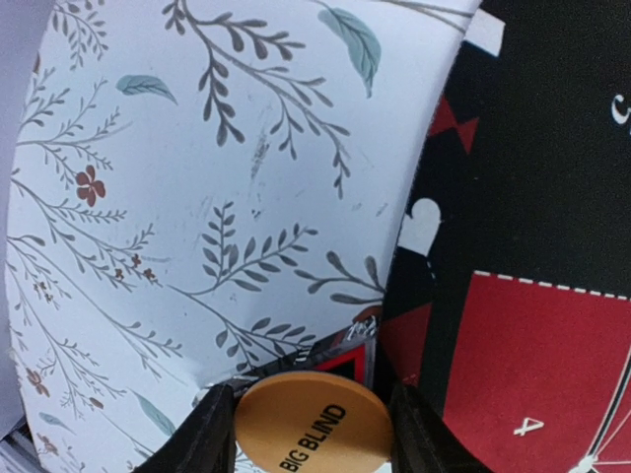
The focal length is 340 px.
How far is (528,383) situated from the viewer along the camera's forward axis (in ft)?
0.30

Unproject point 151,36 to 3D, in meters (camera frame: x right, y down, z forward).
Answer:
(-0.051, -0.061, 0.085)

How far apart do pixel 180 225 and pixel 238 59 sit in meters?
0.05

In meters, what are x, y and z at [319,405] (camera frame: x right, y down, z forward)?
(0.002, 0.047, 0.083)

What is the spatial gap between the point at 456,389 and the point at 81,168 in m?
0.15

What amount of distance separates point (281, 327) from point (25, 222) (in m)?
0.12

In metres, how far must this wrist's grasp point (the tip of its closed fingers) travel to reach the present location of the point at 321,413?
0.01

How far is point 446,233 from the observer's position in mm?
85

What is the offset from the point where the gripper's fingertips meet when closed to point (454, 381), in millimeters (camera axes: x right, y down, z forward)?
(45, -4, 0)

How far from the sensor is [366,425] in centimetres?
8.3

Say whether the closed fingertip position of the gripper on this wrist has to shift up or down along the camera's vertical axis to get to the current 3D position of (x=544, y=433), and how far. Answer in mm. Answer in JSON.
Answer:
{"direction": "down", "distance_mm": 28}

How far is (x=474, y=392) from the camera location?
9.4cm

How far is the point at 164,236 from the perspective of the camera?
9.7cm

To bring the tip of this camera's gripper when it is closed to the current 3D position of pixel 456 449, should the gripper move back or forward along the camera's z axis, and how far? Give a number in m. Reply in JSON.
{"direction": "back", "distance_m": 0.037}

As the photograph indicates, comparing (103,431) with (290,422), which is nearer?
(290,422)

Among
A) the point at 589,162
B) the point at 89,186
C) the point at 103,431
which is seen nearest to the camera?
the point at 589,162

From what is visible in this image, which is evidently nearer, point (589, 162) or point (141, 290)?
point (589, 162)

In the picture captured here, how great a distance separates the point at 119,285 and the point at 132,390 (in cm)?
4.8

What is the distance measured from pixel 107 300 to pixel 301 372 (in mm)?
76

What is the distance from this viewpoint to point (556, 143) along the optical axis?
0.08 metres

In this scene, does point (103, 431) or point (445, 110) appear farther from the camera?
point (103, 431)

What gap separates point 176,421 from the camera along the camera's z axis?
11.4cm

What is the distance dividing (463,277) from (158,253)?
92mm

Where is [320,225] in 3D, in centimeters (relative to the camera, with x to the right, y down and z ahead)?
(0.2, -0.2, 9.1)

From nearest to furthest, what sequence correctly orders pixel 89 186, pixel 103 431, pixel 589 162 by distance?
pixel 589 162, pixel 89 186, pixel 103 431

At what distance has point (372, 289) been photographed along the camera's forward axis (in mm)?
93

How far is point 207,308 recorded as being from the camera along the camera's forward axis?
100mm
